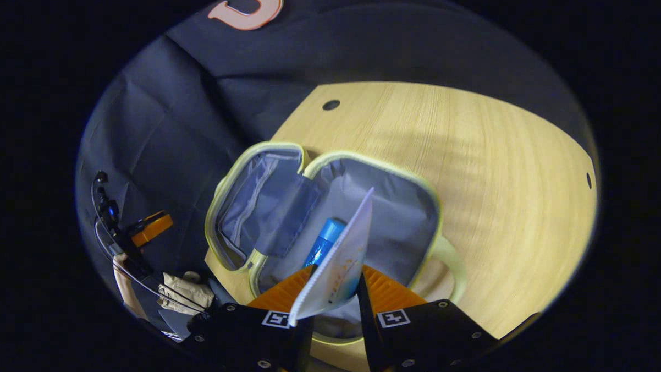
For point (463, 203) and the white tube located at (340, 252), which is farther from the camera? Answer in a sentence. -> I think point (463, 203).
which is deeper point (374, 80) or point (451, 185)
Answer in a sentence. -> Point (374, 80) is further away.
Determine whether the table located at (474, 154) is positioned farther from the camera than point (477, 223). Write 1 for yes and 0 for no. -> 1
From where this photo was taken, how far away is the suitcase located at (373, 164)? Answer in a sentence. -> The camera is 247 mm from the suitcase located at (373, 164).
